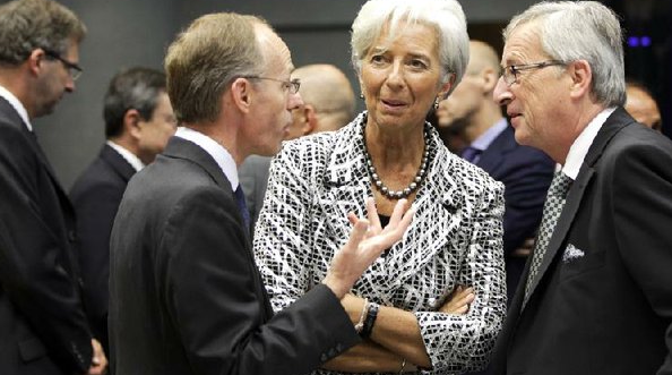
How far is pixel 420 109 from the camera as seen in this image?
315 centimetres

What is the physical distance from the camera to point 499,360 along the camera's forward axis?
2.89 metres

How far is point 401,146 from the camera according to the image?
10.4 feet

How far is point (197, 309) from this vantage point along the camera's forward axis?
2331mm

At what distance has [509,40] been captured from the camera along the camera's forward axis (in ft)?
9.94

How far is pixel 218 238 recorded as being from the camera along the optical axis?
7.78 feet

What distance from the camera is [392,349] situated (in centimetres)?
294

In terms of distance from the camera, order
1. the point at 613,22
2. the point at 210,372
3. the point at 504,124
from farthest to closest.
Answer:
the point at 504,124 > the point at 613,22 > the point at 210,372

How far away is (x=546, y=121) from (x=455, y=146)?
2310 mm

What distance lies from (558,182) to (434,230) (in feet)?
1.11

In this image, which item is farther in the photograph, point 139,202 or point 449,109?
point 449,109

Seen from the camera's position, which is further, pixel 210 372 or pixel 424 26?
pixel 424 26

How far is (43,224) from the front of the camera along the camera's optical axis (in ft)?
13.6

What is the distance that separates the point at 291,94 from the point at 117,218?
0.52 metres

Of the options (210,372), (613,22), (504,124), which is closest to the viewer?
(210,372)

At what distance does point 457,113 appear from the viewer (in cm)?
499

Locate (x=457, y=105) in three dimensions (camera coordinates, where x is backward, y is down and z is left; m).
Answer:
(-4.98, -0.33, -0.50)

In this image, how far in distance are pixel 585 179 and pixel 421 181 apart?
56cm

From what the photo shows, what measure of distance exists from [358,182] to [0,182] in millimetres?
1499

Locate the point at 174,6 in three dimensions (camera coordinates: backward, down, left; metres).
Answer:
(-7.47, -1.10, 0.98)

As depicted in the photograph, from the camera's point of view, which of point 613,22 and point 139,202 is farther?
point 613,22

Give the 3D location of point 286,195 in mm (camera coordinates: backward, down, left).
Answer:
(-3063, 20, 123)

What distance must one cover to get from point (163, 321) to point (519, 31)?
1.17 meters
